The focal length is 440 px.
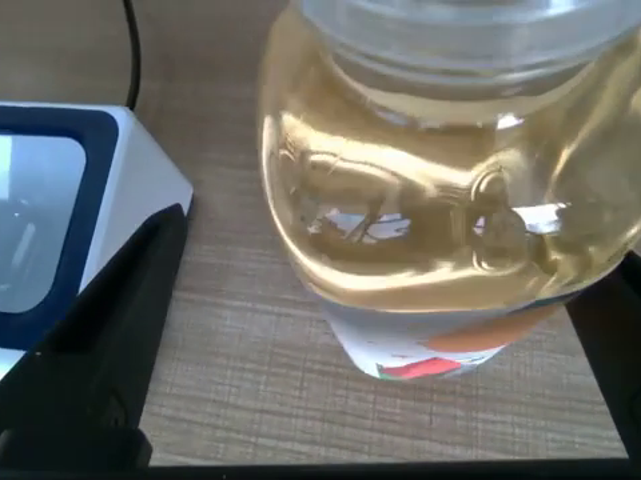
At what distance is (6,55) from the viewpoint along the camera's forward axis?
0.872 ft

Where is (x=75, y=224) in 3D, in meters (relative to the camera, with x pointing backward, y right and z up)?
(-0.140, -0.081, 0.005)

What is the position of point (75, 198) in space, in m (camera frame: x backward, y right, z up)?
(-0.146, -0.084, 0.014)

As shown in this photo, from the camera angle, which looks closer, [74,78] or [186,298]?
[186,298]

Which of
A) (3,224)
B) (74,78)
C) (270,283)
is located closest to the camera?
(3,224)

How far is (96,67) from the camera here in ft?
0.841

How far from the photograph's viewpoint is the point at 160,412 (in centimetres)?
17.2

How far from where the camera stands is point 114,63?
10.10 inches

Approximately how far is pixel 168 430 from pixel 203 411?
15mm

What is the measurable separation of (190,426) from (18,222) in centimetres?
9.8

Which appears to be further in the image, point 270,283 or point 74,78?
point 74,78

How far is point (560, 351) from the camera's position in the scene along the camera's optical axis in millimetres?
167

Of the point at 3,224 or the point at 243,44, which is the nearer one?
the point at 3,224

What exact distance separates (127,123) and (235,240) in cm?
7.2

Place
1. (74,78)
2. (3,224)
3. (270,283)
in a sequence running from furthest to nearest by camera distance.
(74,78)
(270,283)
(3,224)

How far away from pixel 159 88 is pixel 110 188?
0.128 meters

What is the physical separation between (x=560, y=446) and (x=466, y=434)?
33 millimetres

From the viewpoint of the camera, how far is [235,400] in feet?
0.563

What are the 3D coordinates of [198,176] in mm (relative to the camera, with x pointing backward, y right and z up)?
(-219, -63, 32)

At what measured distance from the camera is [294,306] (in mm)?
186

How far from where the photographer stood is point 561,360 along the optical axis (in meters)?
0.166

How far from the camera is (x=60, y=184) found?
14.9 centimetres

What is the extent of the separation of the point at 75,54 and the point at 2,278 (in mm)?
184
